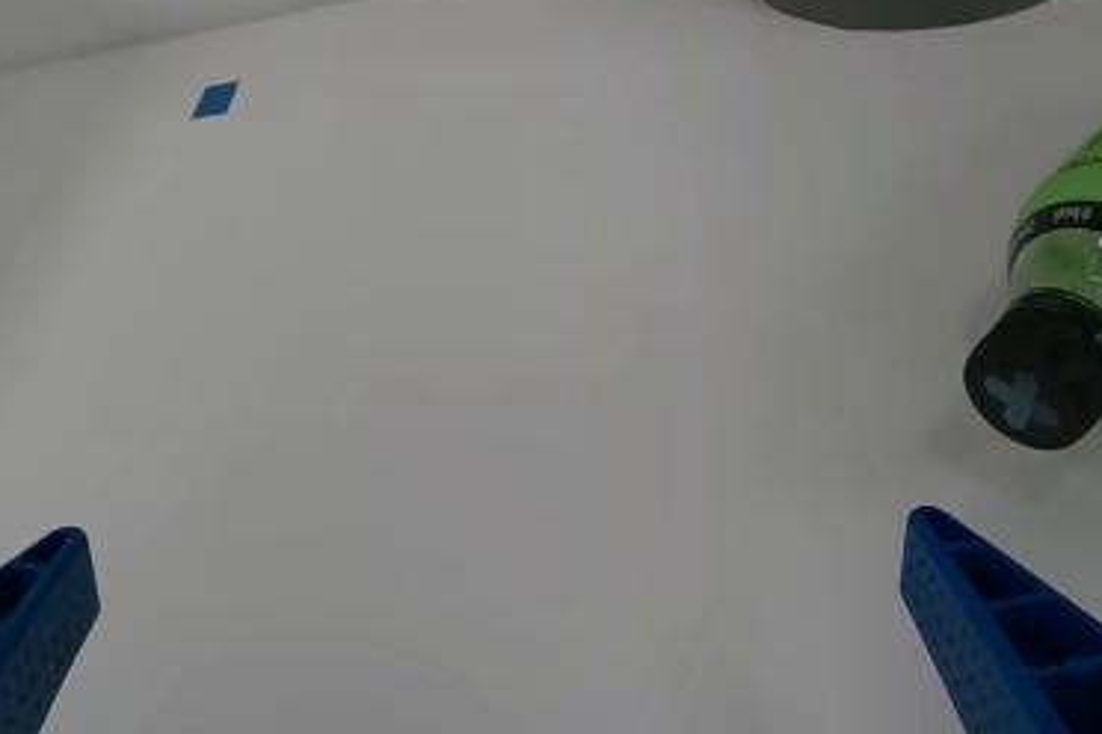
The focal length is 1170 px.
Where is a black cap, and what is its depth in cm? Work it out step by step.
Location: (1044, 371)
Edge pixels: (998, 319), (1098, 420)
Span in pixels = sqrt((1098 - 998)**2 + (420 - 319)**2) = 142 px
Physical span ~ 3.0 cm
Depth = focal length * physical span / span in pixels = 1170 * 3.0 / 142 = 24.7 cm
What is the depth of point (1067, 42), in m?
0.455
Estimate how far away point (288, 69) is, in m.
0.604
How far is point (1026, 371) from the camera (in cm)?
25.8
